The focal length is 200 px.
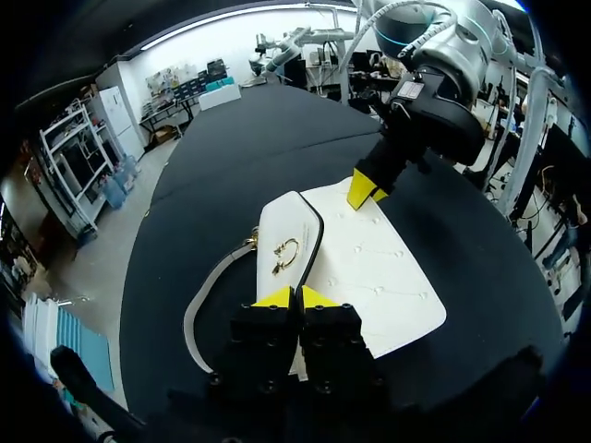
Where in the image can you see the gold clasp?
(284, 256)

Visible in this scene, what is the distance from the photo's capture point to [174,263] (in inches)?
10.25

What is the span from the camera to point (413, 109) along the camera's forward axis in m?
0.148

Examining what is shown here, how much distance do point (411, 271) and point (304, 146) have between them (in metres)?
0.387

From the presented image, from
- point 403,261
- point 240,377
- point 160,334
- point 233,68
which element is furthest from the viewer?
point 233,68

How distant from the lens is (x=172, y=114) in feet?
12.103

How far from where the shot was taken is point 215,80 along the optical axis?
352.6cm

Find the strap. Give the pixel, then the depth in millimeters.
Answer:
(198, 301), 213 millimeters

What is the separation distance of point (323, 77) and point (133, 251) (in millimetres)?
5531

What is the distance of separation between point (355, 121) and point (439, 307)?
0.570m

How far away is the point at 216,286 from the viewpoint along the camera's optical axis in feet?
0.746

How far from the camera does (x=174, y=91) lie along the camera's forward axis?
11.160ft

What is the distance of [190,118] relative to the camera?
390.0 centimetres

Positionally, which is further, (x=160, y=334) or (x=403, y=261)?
(x=160, y=334)

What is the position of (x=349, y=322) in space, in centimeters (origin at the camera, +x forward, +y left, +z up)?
(7.6, -2.4, -4.6)

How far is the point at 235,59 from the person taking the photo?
137.27 inches

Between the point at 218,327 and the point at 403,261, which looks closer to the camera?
the point at 403,261

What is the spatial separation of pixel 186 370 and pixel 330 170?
39.4cm

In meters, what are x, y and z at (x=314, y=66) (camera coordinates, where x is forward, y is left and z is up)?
(3.816, -0.486, 3.856)
